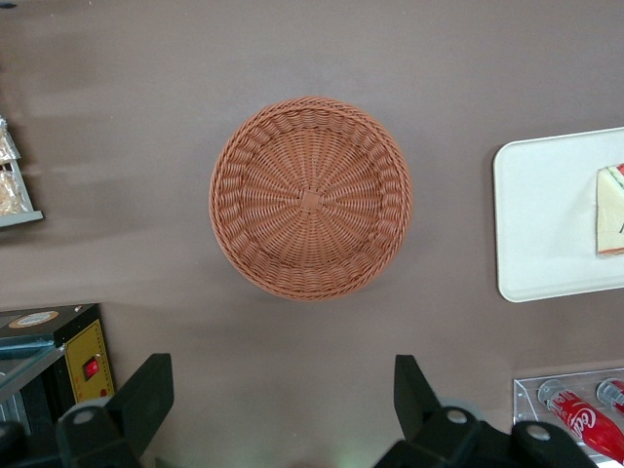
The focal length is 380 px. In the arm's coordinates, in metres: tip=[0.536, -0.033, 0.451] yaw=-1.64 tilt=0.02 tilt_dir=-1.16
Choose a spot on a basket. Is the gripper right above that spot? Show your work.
Basket: pixel (310, 197)
Going straight down, the gripper lands at: (299, 229)
Gap right in the picture ≈ 0.018 m
Gap up in the picture ≈ 0.050 m
Picture right, in the arm's axes = (cos(yaw), sin(yaw)) = (cos(-1.64), sin(-1.64)) = (-0.069, -0.998)
Picture up, in the arm's axes = (-sin(yaw), cos(yaw)) = (0.998, -0.069)
Move = gap right * picture right + gap up * picture up = 0.018 * (-0.069, -0.998) + 0.050 * (0.998, -0.069) = (0.049, -0.021) m
Goal = tip + move = (0.536, -0.033) + (0.049, -0.021) = (0.585, -0.054) m
Length of the move = sqrt(0.049^2 + (-0.021)^2) = 0.053 m
Lined up (within 0.02 m)? 0.053 >= 0.02, so no
